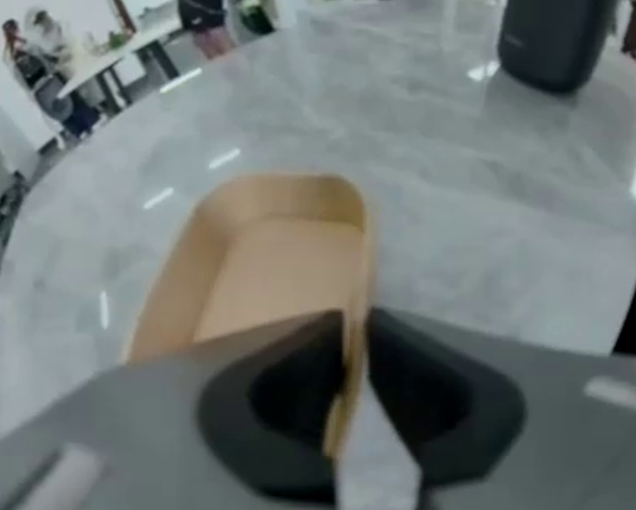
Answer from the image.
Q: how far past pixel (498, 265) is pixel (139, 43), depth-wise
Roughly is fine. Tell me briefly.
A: 69 centimetres behind.
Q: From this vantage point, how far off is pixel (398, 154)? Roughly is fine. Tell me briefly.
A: 19 centimetres or so.
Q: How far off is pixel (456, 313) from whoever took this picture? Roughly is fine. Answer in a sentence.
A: The depth is 13 centimetres.
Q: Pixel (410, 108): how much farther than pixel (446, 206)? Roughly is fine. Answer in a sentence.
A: I'd say 5 centimetres.
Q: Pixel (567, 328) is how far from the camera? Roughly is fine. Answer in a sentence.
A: It's about 10 centimetres away.
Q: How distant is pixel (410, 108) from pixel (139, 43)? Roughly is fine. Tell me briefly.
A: About 140 centimetres, straight-line.
